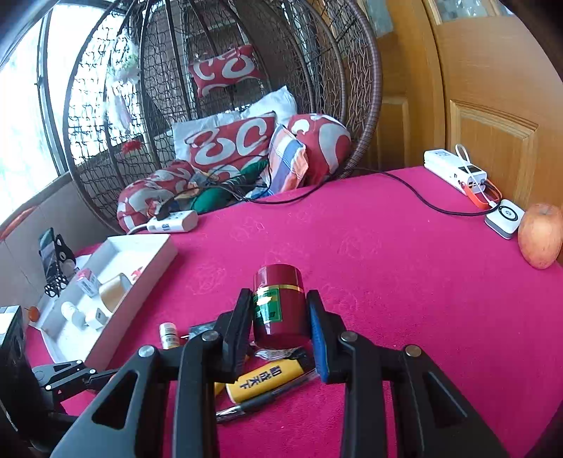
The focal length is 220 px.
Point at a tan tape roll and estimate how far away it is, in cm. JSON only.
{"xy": [112, 291], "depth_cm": 24.5}
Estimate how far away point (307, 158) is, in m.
0.393
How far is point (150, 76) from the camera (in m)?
0.628
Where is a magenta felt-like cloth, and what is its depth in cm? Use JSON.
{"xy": [405, 272], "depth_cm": 21.1}
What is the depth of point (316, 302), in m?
0.102
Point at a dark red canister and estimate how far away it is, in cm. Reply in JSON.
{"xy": [282, 325], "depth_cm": 9.3}
